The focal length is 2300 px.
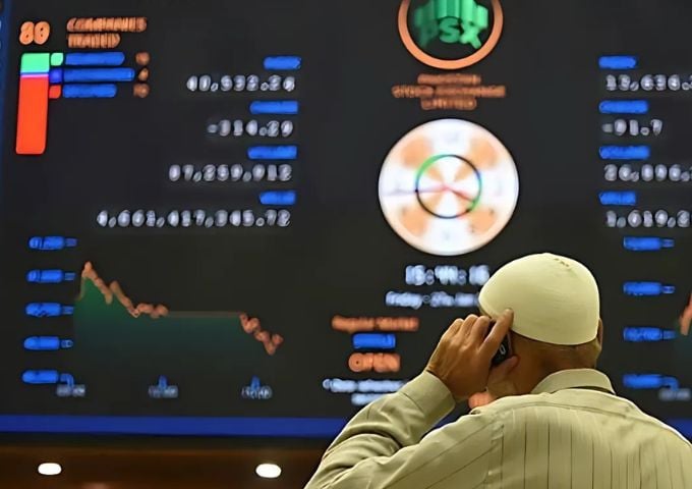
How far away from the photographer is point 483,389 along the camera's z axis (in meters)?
2.98

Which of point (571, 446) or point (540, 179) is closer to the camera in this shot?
point (571, 446)

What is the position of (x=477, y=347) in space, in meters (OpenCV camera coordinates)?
(0.17, 0.13, 2.90)

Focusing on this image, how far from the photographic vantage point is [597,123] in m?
5.19

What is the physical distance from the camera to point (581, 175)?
5.14 m

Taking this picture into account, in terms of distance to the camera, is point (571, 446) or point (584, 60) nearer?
point (571, 446)

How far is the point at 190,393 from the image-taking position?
5.04 metres

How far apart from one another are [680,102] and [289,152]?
0.89m

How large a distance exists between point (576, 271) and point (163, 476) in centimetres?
233

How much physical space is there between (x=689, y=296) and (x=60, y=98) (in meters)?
1.57

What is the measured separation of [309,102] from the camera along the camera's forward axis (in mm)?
5318

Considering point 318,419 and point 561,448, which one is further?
point 318,419

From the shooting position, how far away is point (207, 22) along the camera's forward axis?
5.46 metres

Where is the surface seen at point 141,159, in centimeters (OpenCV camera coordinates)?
(-47, -20, 534)

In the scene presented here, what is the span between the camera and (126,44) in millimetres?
5477

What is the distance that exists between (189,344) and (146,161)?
493 mm

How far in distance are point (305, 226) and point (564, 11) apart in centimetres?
79

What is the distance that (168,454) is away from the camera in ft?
16.5

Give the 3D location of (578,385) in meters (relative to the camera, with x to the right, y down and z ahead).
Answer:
(0.28, 0.17, 2.82)

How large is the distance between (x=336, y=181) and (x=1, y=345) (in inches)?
33.0

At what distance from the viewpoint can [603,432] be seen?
2715mm
